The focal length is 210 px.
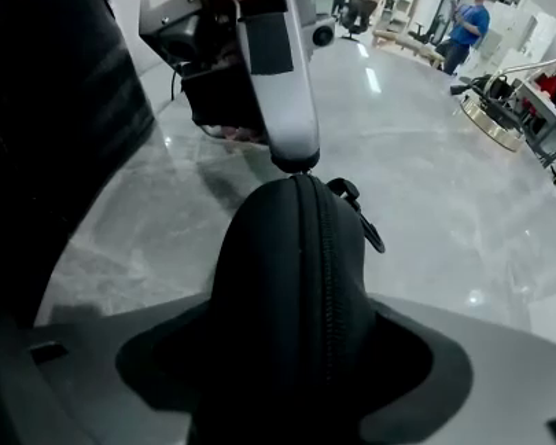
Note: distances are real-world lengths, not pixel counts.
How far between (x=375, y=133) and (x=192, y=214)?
19.5 cm

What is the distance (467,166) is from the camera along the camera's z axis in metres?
0.185

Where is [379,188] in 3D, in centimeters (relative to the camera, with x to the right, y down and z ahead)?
(8.5, -2.7, 16.1)

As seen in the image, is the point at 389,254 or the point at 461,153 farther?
the point at 461,153

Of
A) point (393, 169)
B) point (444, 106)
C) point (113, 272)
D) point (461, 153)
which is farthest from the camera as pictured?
point (444, 106)

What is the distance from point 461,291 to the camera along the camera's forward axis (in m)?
0.121

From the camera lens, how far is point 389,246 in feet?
0.450

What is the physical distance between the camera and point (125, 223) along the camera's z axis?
5.21 inches

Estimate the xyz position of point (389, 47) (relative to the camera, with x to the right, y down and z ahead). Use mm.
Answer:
(531, -830, 701)

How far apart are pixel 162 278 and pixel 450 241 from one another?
0.213m

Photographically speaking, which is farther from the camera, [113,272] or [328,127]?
[328,127]

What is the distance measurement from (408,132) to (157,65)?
4.324 ft

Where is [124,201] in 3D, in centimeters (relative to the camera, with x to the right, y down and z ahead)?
(-11.8, -1.3, 14.0)

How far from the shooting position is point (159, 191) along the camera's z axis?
0.480 feet

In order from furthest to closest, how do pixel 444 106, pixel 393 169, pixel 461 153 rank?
pixel 444 106
pixel 461 153
pixel 393 169

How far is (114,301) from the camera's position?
0.353 ft

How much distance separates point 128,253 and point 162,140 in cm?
11.0

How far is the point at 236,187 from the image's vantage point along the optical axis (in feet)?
0.500

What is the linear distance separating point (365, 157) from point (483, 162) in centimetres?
19.2

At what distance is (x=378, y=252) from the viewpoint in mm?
135

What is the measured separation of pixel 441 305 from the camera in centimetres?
11.8

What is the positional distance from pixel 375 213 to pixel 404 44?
1.107m

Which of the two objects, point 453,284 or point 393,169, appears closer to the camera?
point 453,284
